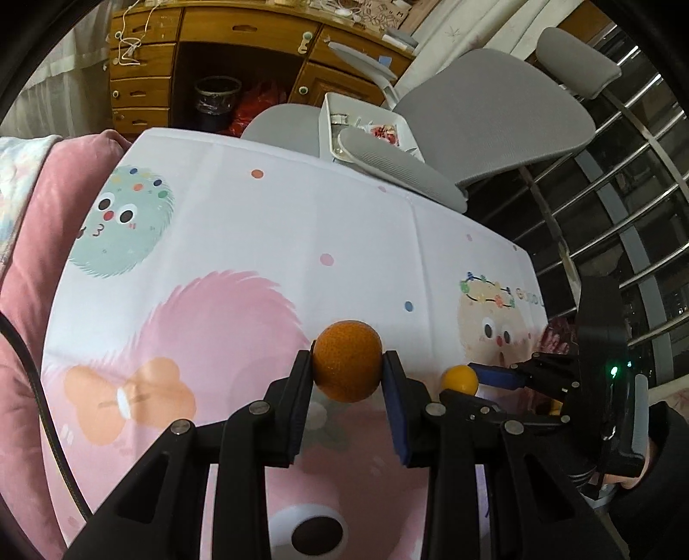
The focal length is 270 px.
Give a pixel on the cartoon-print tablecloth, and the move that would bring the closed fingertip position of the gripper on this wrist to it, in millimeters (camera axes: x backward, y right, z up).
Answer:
(241,240), offset (-72, -83, 77)

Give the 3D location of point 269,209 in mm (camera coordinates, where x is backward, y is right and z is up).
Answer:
(-225, -66, 75)

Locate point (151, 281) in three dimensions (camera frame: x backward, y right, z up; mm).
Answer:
(-159, -142, 8)

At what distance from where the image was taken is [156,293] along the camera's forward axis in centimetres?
15.8

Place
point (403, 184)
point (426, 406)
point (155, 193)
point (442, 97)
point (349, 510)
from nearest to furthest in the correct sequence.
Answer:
point (426, 406), point (349, 510), point (155, 193), point (403, 184), point (442, 97)

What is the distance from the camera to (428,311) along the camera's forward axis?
257mm

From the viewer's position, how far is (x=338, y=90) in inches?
30.06

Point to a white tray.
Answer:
[365, 126]

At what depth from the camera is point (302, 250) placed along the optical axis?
222mm

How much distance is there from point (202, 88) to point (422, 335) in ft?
4.52

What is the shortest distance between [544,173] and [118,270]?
0.83 metres

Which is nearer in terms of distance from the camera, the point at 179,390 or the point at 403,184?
the point at 179,390

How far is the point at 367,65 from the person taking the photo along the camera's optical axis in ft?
1.80

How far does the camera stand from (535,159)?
0.33 meters

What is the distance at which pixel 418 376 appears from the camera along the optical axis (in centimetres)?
22.4

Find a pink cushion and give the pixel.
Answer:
(38,223)

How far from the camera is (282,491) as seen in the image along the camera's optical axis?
0.469 ft

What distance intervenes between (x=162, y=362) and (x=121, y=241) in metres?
0.10

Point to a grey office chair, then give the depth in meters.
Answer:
[482, 112], 0.419 meters

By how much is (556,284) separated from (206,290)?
0.66 m

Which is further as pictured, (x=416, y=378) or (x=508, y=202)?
(x=508, y=202)
